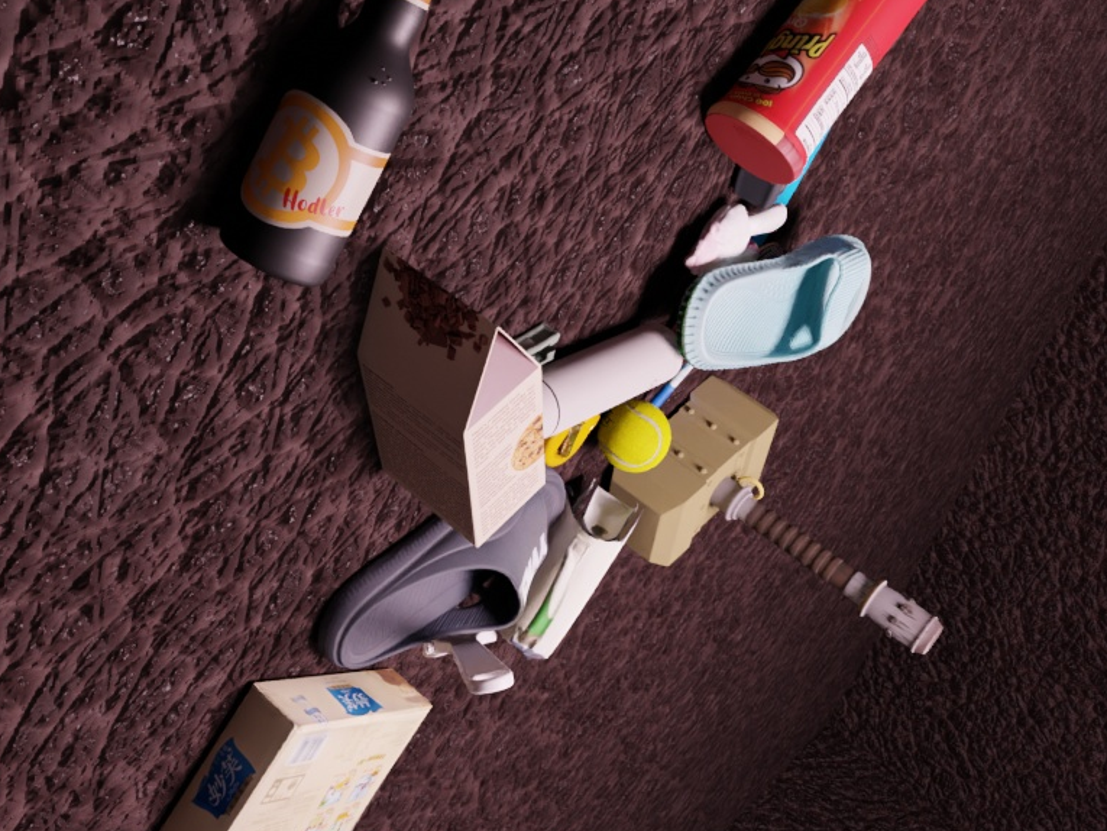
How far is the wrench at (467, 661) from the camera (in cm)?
104.7
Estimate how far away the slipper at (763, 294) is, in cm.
117.5
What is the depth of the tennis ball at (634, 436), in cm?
119.7
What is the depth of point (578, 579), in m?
1.15
